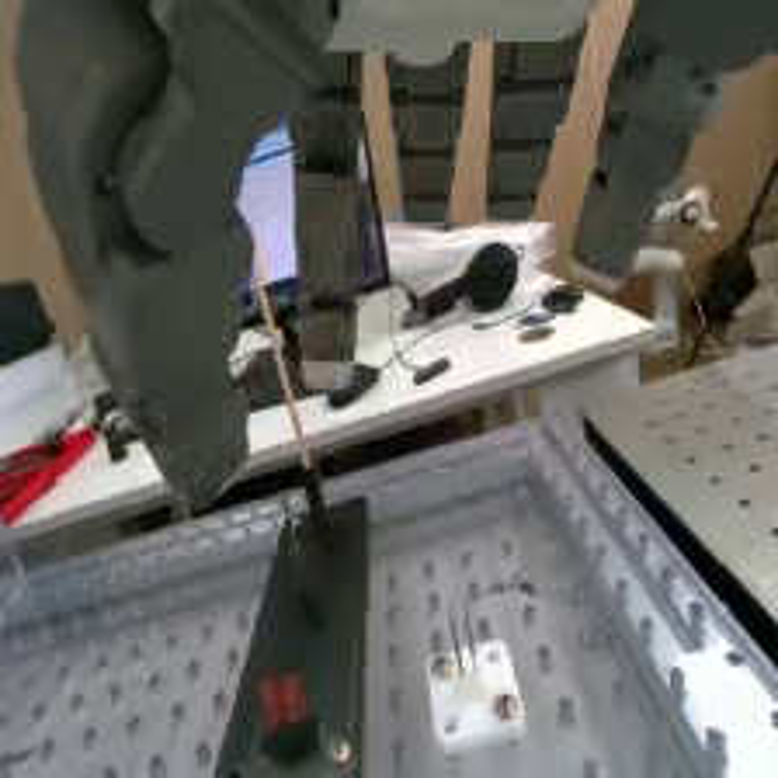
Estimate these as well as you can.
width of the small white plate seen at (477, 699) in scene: 4 centimetres
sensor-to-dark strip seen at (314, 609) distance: 29 centimetres
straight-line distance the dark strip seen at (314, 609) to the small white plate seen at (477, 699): 11 centimetres
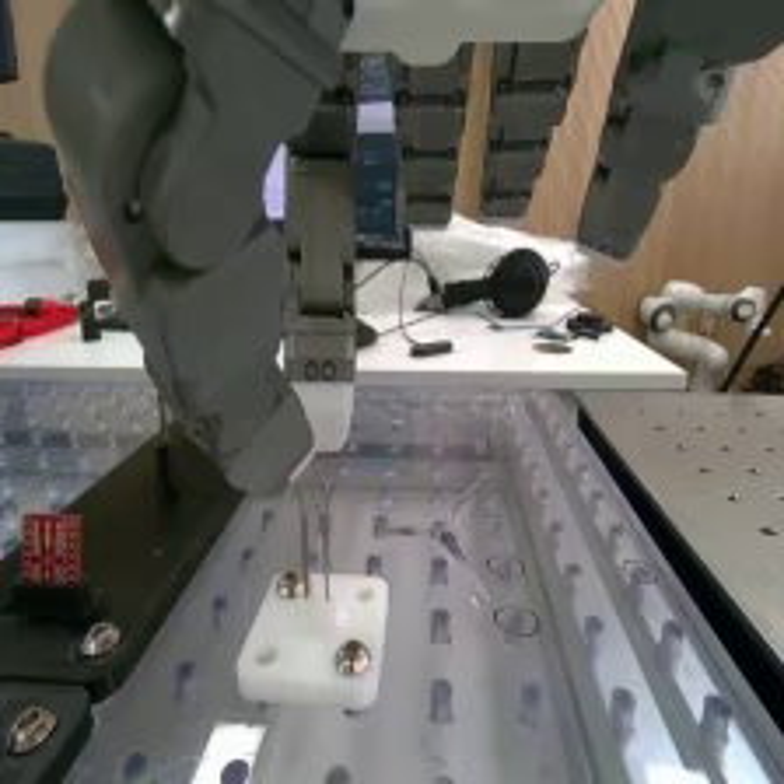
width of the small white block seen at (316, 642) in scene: 4 centimetres
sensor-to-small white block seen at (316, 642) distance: 14 centimetres
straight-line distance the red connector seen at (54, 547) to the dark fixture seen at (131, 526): 4 centimetres
